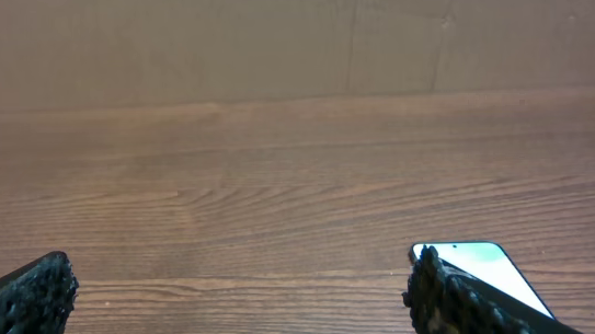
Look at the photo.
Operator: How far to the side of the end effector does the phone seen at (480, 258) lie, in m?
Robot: 0.191 metres right, approximately.
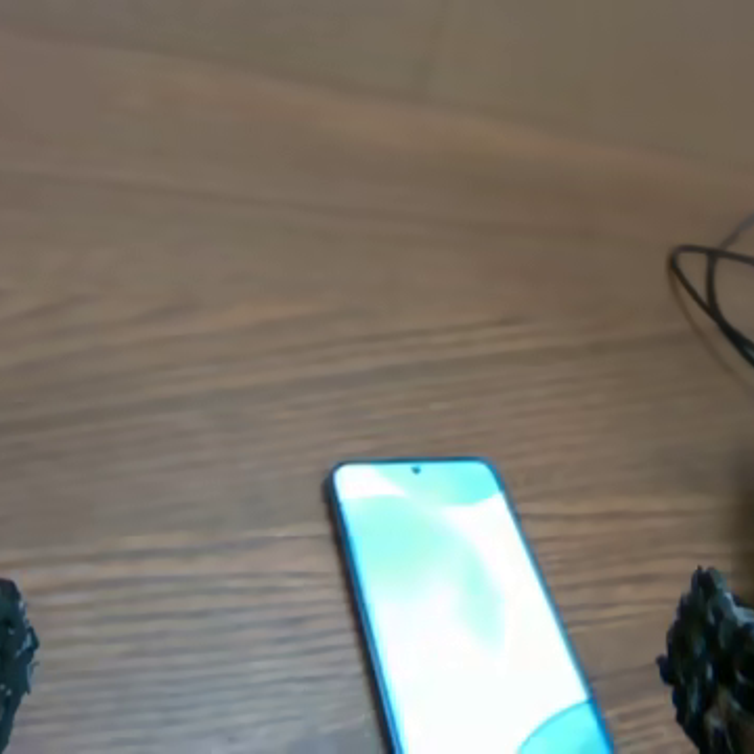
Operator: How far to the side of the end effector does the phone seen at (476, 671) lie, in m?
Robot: 0.038 metres right, approximately.
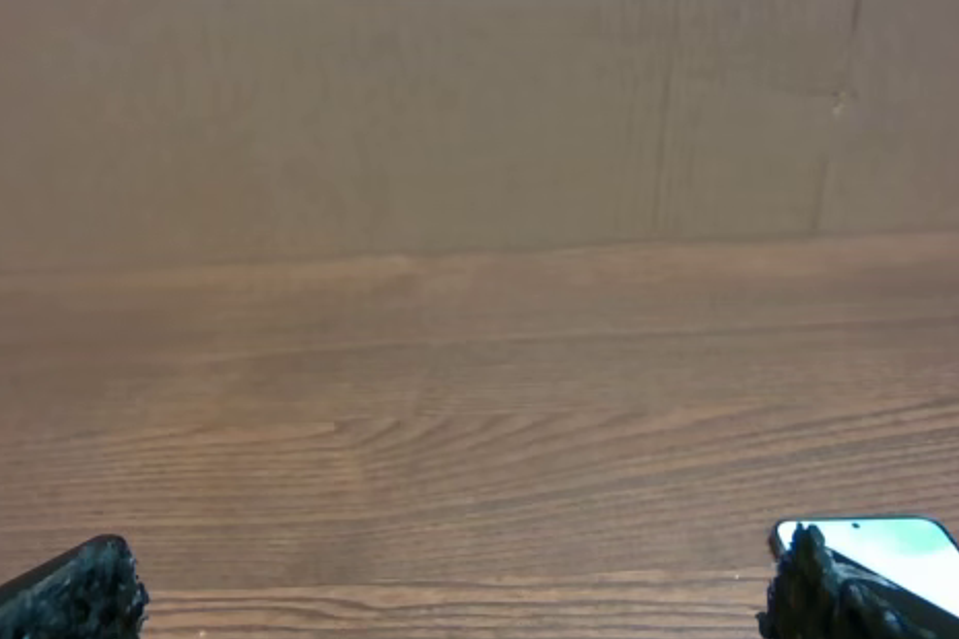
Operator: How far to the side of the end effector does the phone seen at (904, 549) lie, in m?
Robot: 0.191 metres right, approximately.
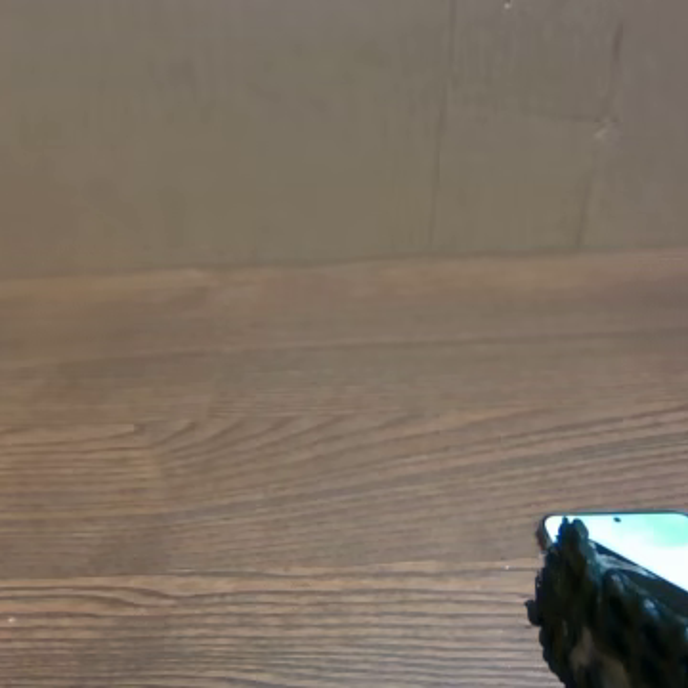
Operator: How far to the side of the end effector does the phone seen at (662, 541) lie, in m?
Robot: 0.191 metres right, approximately.
